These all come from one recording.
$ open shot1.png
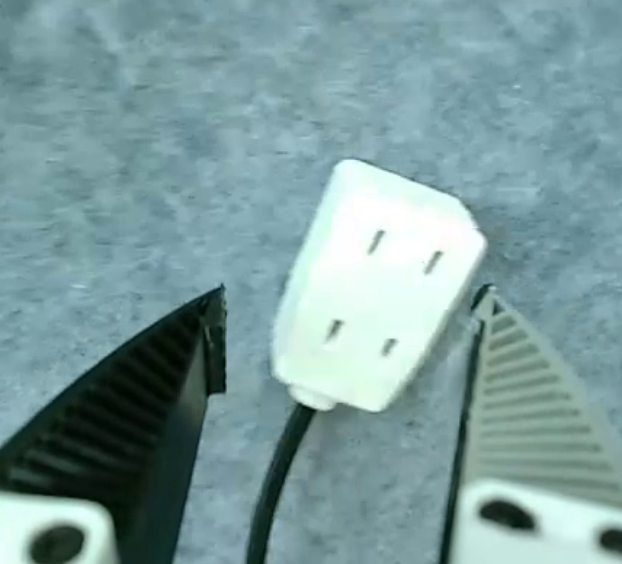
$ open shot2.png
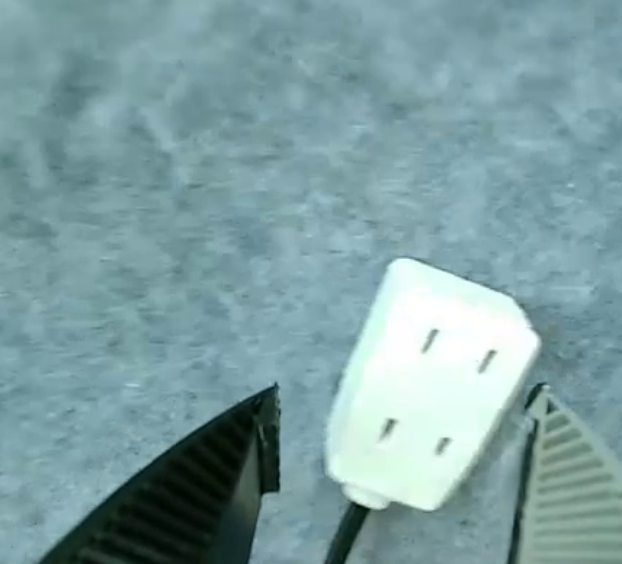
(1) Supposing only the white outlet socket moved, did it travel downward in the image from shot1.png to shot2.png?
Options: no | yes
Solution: yes
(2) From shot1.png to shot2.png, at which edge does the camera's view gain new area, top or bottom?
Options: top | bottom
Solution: top
